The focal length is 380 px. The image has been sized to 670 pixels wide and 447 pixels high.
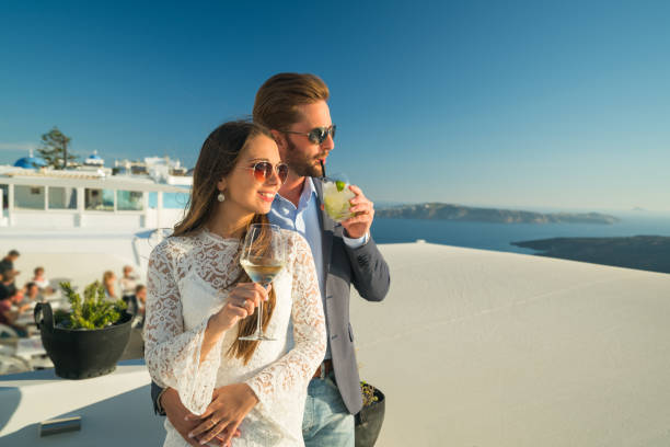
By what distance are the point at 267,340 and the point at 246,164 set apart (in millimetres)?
658

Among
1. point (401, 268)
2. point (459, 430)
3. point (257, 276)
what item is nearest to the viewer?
point (257, 276)

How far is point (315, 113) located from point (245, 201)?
2.30ft

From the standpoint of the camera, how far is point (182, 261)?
54.9 inches

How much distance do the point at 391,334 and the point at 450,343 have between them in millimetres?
1064

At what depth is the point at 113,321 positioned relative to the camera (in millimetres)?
2570

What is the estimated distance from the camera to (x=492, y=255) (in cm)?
1655

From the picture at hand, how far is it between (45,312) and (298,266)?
76.1 inches

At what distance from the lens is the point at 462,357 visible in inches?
231

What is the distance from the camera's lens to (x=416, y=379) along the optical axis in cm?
508

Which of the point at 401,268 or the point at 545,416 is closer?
the point at 545,416

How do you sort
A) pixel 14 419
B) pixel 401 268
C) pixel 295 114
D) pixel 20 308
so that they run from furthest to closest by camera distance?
1. pixel 401 268
2. pixel 20 308
3. pixel 14 419
4. pixel 295 114

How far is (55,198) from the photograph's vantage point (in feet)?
40.4

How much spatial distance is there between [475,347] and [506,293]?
4.61 metres

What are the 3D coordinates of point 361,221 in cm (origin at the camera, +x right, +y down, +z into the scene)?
(11, -1, 162)

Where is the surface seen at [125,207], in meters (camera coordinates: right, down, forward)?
(-6.26, -0.47, 11.38)

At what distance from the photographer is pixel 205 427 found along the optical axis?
120cm

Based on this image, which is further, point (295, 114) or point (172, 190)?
point (172, 190)

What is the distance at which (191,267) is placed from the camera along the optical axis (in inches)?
54.6

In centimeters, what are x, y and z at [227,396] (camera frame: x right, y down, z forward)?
(-35, 56, 123)

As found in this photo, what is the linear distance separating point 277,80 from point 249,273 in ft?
3.75

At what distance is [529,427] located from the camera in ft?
12.7

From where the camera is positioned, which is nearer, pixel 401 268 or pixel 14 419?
pixel 14 419
